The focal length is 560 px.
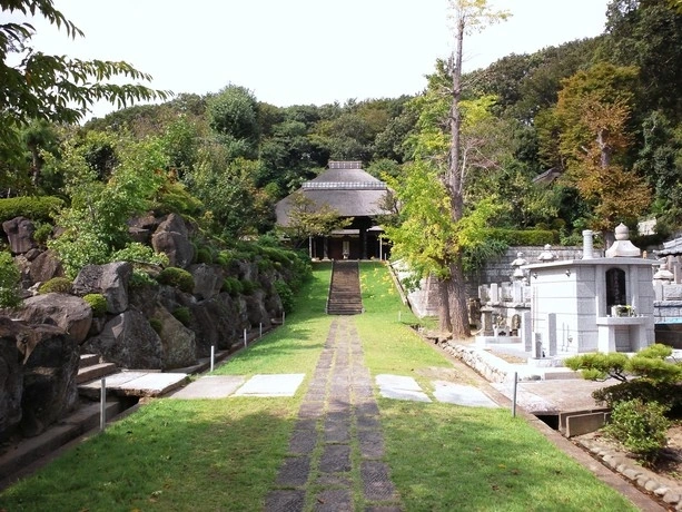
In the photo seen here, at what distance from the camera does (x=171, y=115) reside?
36.6 metres

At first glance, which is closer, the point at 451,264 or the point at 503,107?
the point at 451,264

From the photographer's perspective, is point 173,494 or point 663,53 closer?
point 173,494

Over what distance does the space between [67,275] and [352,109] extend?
193 feet

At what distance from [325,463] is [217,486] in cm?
117

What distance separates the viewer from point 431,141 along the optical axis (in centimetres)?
2056

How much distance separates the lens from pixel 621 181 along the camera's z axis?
1192 inches

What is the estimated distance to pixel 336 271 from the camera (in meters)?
38.6

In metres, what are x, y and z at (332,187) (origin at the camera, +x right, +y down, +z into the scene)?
(-0.75, -5.80, 47.19)

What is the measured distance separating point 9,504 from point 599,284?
45.3 ft

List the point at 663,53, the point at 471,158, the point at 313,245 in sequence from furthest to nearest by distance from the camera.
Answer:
1. the point at 313,245
2. the point at 663,53
3. the point at 471,158

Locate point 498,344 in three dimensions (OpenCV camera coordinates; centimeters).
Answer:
(488, 273, 1722)

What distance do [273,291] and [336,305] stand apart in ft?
15.3

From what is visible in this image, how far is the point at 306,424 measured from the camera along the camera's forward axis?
7211 millimetres

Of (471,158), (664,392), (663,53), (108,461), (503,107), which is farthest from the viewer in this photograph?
(503,107)

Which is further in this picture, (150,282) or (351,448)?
(150,282)

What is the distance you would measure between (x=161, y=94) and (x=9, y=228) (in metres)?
15.2

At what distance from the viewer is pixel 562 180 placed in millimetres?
34750

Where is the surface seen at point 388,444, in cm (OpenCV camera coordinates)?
(55, 217, 640)

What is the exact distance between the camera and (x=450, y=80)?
33281 millimetres

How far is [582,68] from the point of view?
136 ft

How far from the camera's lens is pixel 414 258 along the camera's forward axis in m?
19.3

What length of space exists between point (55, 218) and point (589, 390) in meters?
14.3
